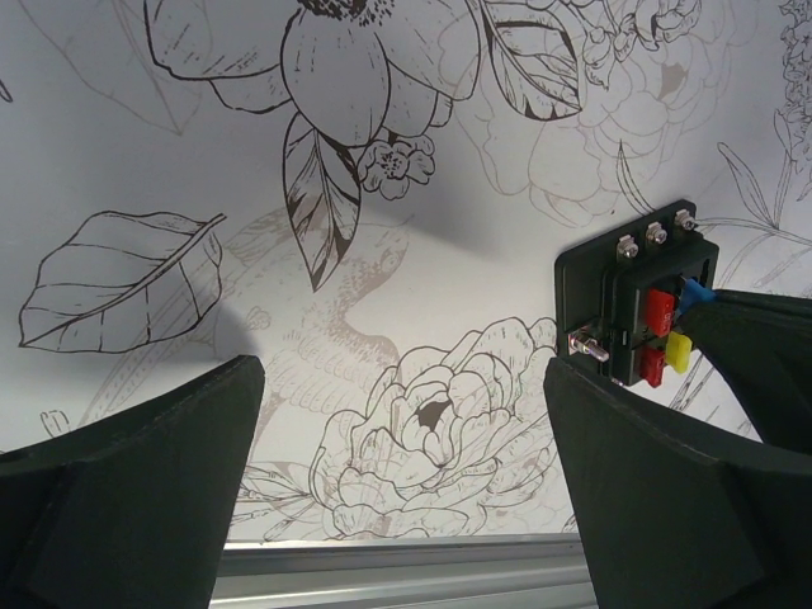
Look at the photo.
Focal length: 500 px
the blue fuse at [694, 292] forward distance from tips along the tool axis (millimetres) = 45
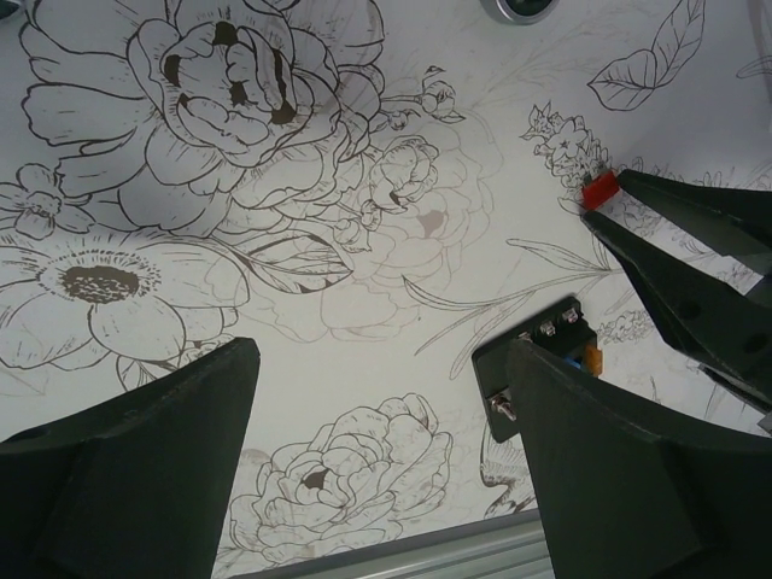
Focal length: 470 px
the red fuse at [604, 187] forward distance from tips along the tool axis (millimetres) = 107
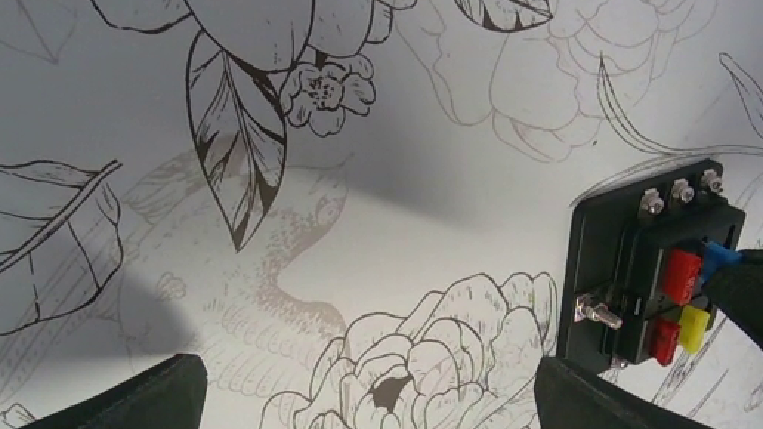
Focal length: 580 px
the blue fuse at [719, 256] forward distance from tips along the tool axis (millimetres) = 56
